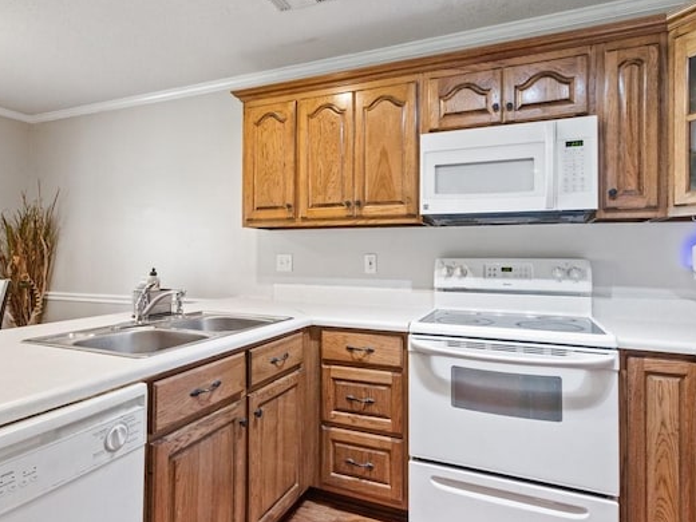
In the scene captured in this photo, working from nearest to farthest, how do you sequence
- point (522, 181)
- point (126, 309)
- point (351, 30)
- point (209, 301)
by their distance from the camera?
point (522, 181) → point (351, 30) → point (209, 301) → point (126, 309)

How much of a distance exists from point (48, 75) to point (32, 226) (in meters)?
1.29

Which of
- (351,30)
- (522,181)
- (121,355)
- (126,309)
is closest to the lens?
(121,355)

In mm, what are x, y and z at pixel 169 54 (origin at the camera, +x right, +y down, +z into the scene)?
(-1067, -1235, 2514)

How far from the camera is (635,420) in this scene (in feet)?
4.98

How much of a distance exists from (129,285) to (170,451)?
240 cm

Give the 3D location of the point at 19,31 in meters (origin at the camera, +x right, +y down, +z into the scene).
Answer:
(-1.76, -1.23, 2.26)

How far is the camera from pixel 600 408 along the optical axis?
1.54 meters

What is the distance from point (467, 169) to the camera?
6.42 ft

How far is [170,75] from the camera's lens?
9.24ft

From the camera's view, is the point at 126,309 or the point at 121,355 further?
the point at 126,309

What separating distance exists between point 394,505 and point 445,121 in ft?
5.83

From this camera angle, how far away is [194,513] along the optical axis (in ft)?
4.24

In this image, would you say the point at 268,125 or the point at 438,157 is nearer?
the point at 438,157

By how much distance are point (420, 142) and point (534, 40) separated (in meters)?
0.64

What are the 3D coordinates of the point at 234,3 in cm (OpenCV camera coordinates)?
(-54, -122, 199)

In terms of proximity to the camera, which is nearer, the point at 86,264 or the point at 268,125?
the point at 268,125

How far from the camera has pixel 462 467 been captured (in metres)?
1.73

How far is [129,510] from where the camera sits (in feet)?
3.49

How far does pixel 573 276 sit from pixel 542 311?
0.73ft

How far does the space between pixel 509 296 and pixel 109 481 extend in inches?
72.3

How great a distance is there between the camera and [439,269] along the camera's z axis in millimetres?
2297

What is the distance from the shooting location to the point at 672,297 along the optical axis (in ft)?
6.38
